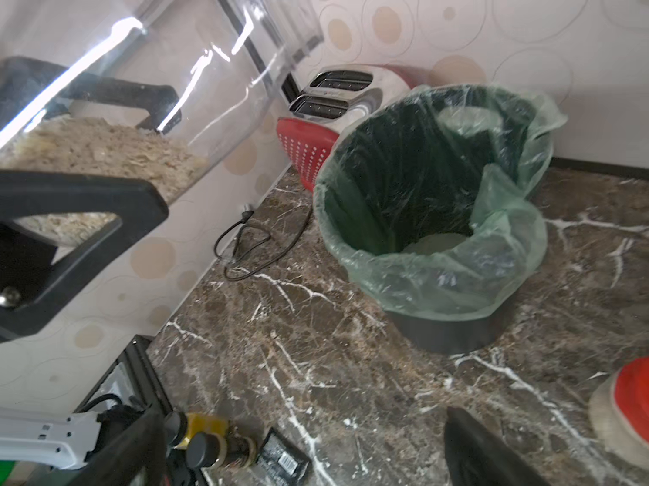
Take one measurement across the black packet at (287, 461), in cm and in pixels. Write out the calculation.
Physical size ≈ 5.7 cm
Edges: (268, 476), (301, 451)
Apparent size = √((301 - 268)² + (476 - 451)²) = 41 px
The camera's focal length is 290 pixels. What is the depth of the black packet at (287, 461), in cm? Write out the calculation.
Distance from the camera = focal length × physical size / apparent size = 290 × 5.7 / 41 = 40.3 cm
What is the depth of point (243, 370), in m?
0.55
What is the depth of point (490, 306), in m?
0.19
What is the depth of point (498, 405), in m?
0.35
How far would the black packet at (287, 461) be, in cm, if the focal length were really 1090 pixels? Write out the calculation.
Distance from the camera = focal length × physical size / apparent size = 1090 × 5.7 / 41 = 151.5 cm
